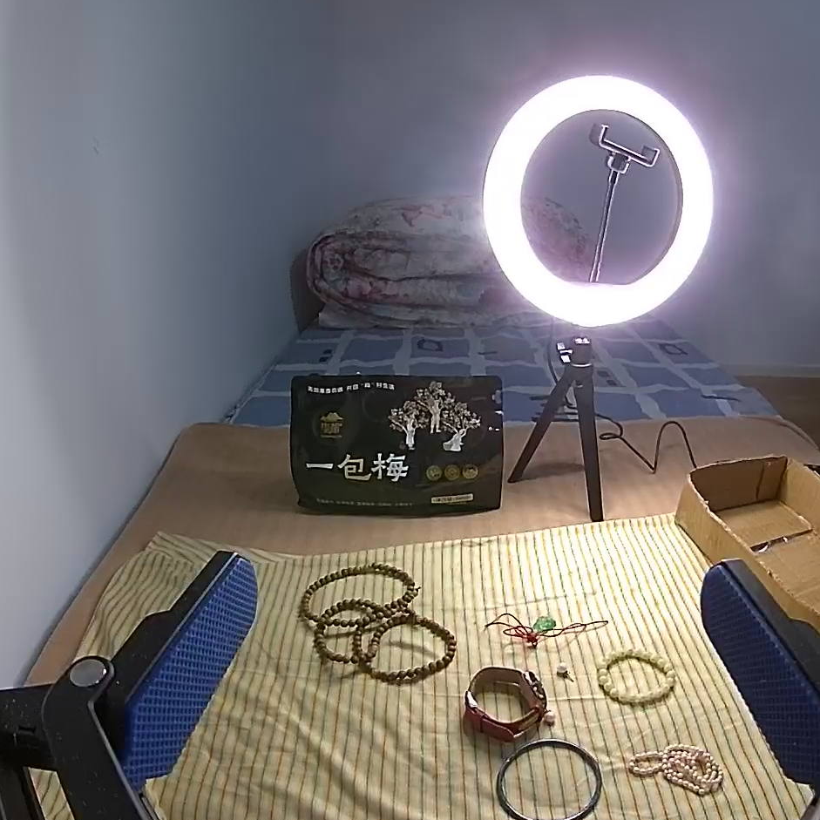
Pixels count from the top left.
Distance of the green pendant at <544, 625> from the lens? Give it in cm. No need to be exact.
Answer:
The camera is 44cm from the green pendant at <544, 625>.
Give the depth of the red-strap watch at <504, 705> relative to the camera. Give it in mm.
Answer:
The red-strap watch at <504, 705> sits about 362mm away.
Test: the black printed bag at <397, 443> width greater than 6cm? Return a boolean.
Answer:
true
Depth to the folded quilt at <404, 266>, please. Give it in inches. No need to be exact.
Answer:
Depth: 51in.
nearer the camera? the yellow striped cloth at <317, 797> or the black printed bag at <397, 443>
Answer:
Closer: the yellow striped cloth
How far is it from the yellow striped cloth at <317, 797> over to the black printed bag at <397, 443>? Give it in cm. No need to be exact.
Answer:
Best guess: 38cm.
